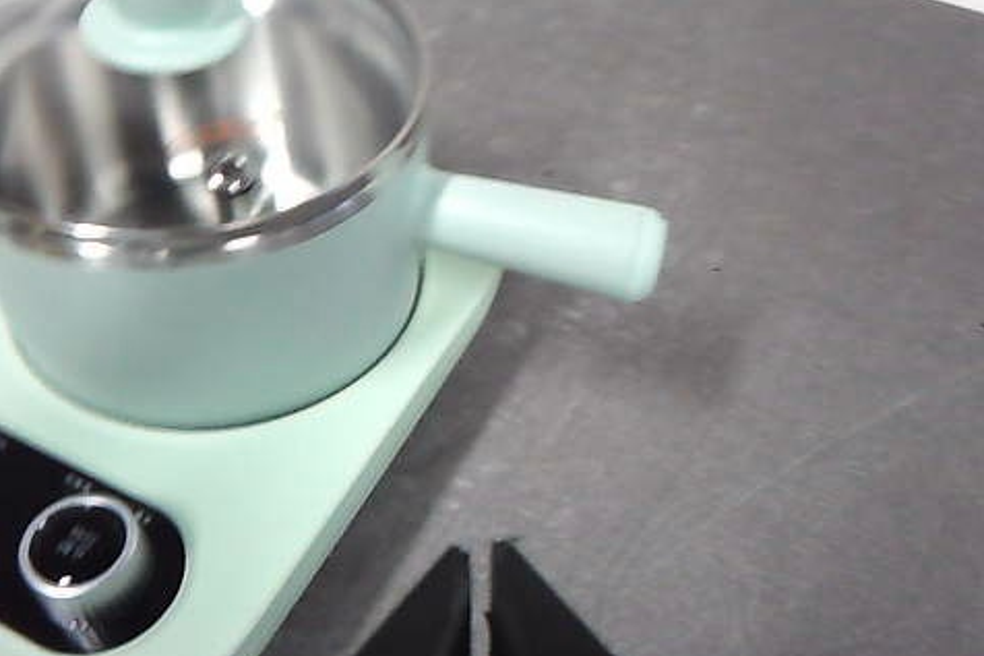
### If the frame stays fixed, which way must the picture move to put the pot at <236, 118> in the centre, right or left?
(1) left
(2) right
(2)

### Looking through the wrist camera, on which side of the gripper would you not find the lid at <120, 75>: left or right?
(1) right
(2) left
(1)

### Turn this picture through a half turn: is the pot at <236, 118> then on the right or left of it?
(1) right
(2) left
(1)

